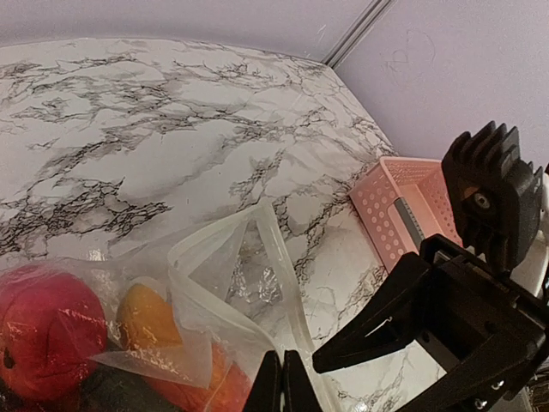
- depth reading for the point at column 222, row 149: 34.8 centimetres
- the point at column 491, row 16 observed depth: 42.2 centimetres
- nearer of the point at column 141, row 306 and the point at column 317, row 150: the point at column 141, row 306
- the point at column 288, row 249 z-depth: 32.2 centimetres
